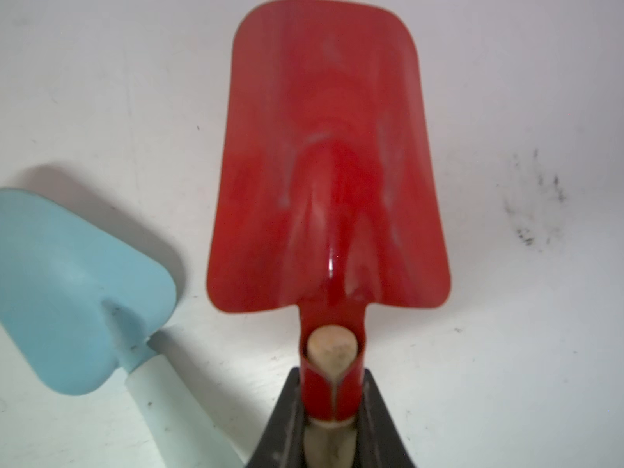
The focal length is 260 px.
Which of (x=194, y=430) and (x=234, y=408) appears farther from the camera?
(x=234, y=408)

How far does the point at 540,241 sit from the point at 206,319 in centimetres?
18.2

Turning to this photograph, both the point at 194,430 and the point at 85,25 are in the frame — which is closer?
the point at 194,430

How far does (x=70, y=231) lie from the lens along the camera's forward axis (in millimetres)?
125

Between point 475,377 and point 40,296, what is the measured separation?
0.217 metres

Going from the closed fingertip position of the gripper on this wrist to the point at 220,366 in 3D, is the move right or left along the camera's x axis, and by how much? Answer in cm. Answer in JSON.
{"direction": "left", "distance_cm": 5.2}

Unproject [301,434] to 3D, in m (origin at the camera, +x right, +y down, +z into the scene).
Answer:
(-0.002, 0.046, 0.065)

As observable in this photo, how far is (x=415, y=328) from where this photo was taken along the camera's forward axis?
0.137 meters

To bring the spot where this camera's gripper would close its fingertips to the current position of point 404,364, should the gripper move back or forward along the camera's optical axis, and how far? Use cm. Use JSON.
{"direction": "forward", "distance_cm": 4.1}

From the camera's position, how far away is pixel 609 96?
5.41 inches

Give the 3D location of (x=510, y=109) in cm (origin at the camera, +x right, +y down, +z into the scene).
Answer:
(10.9, -6.4, 13.8)

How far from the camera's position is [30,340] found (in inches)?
5.02

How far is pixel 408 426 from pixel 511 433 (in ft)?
0.187

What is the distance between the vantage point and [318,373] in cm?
6.2

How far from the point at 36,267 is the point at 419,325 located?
185 millimetres

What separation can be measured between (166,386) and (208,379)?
0.80 inches

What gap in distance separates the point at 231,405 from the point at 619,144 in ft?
0.814

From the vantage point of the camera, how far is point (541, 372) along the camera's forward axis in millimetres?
136

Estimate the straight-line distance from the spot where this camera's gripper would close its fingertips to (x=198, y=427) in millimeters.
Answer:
65

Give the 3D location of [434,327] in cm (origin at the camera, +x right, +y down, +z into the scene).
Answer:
(6.5, 4.6, 13.7)

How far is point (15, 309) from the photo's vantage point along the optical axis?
127 millimetres

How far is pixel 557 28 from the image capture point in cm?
13.8

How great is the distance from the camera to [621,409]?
0.446 feet

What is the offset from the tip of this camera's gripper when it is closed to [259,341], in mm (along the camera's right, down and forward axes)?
(-32, 1, 40)

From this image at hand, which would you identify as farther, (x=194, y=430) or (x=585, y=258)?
(x=585, y=258)
